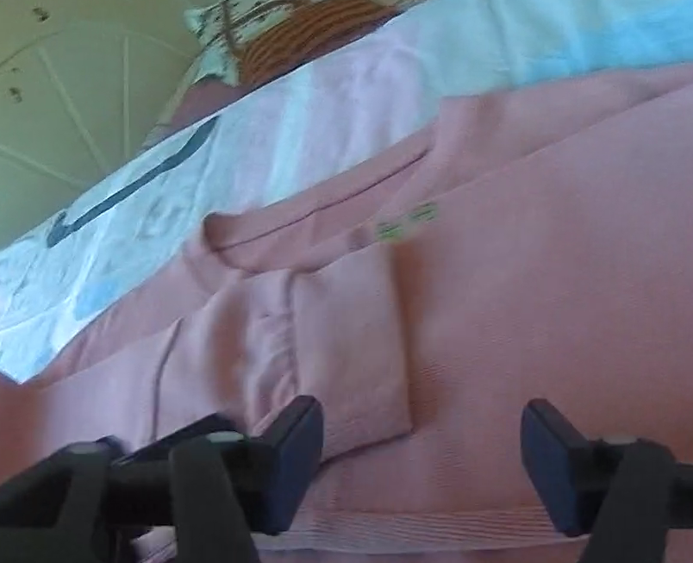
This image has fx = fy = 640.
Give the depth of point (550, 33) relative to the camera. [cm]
About 33.8 centimetres from the camera.
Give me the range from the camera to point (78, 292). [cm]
Around 50.7 centimetres.
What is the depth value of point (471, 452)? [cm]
20.3 centimetres or so.
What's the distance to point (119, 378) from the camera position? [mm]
The depth is 361 millimetres.
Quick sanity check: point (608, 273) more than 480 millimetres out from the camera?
No
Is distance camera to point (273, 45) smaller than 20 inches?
No
